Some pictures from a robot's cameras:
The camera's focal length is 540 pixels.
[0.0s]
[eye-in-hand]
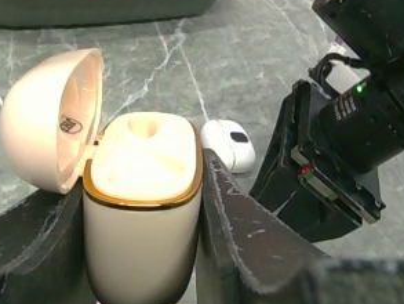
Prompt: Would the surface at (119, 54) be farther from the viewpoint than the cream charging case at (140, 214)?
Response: Yes.

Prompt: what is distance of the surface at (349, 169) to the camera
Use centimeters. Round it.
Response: About 39 centimetres.

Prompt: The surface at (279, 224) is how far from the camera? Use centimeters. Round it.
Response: Approximately 10 centimetres.

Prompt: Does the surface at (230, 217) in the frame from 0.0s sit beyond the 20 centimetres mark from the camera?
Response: No.

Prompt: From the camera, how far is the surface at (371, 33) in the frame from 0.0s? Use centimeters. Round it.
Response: 33 centimetres or so.

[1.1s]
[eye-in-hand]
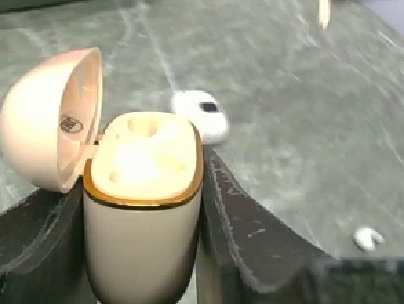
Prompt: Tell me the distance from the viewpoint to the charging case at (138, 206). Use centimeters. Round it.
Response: Around 10 centimetres.

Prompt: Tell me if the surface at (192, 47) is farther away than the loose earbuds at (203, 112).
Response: Yes.

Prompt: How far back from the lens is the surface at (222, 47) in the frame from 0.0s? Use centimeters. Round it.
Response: Somewhere near 61 centimetres.

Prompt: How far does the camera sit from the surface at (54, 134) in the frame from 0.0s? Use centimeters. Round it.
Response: Its depth is about 9 centimetres.

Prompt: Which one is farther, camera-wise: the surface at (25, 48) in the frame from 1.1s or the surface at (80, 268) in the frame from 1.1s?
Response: The surface at (25, 48) in the frame from 1.1s is more distant.

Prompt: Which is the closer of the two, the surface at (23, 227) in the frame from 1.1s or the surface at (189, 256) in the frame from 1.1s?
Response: The closer one is the surface at (23, 227) in the frame from 1.1s.

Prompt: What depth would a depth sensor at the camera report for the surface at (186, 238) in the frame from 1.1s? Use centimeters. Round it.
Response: It's about 11 centimetres away.

